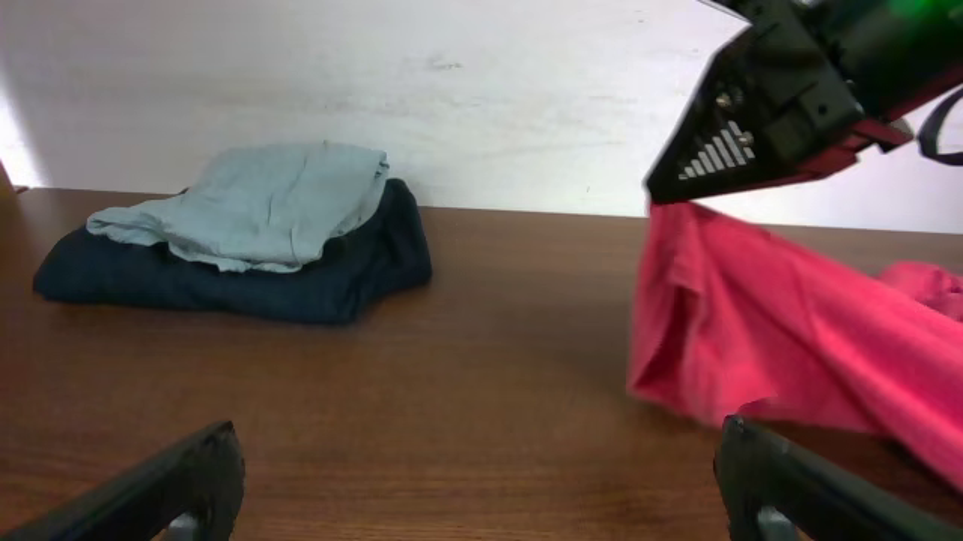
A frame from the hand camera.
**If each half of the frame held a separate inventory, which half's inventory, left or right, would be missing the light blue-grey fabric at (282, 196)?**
right

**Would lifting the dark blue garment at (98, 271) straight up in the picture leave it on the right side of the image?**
no

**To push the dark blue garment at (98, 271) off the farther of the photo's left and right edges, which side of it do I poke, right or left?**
left

